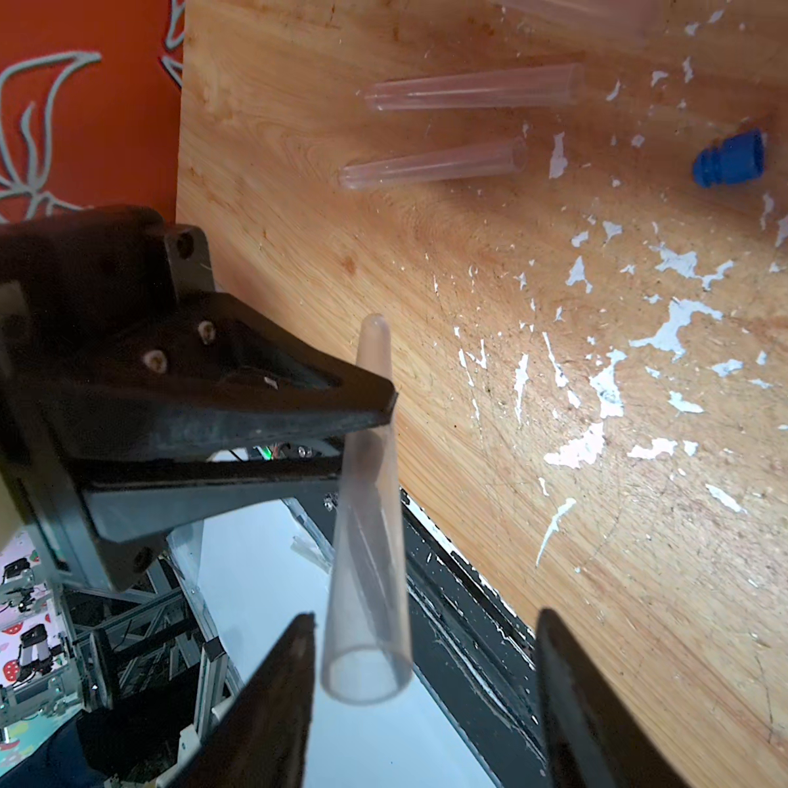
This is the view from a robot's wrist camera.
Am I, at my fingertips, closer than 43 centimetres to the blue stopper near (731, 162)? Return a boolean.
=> True
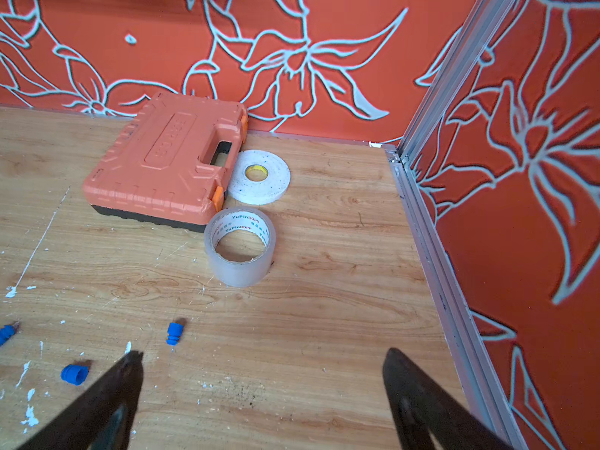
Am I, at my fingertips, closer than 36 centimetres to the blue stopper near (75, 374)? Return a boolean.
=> True
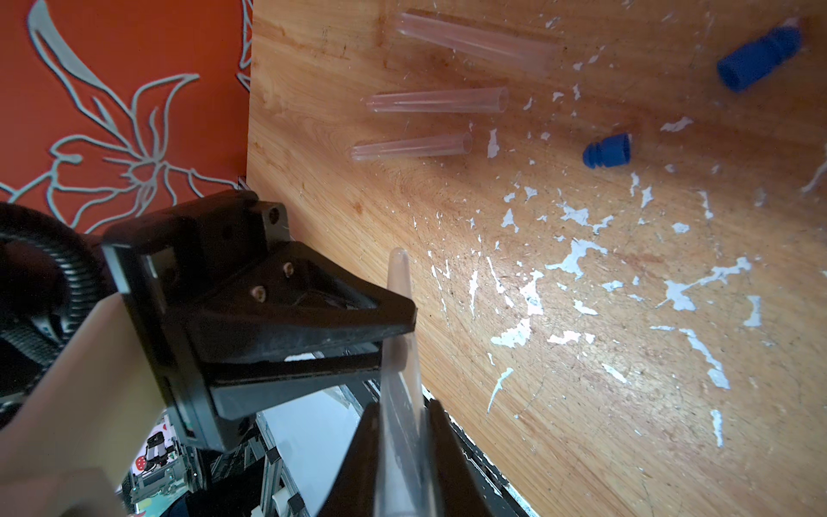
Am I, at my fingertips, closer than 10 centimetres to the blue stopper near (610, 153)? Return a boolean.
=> False
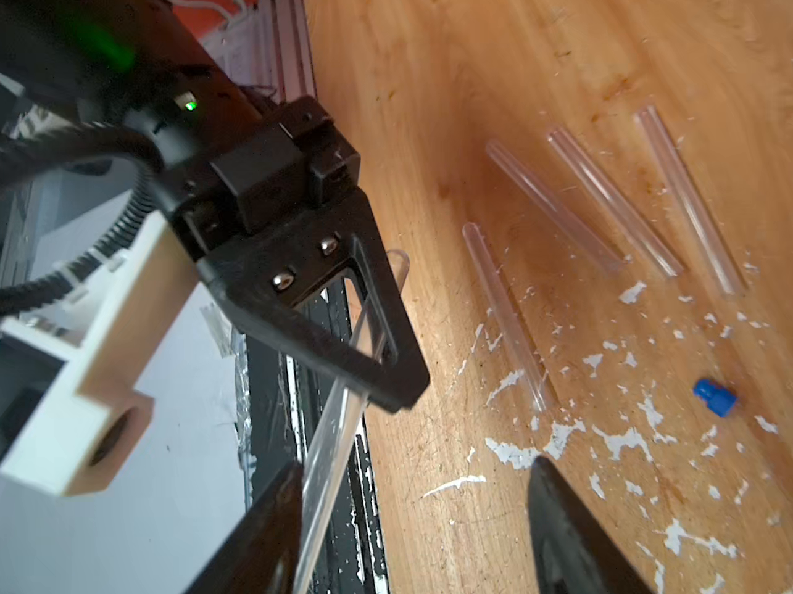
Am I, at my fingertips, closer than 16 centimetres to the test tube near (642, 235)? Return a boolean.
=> False
